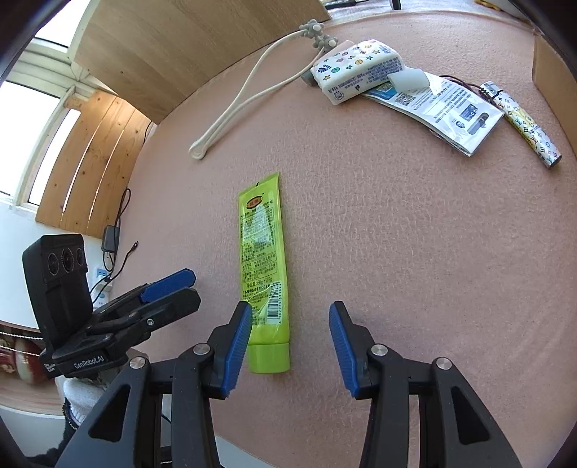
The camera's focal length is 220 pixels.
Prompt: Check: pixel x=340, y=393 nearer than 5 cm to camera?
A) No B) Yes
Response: A)

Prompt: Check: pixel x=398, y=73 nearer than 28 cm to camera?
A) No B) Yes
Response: B)

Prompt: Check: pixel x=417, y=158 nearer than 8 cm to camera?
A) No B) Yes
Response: A)

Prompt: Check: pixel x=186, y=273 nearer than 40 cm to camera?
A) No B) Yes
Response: B)

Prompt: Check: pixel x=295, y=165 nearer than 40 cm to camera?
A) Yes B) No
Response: A)

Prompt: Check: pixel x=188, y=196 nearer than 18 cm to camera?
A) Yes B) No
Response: B)

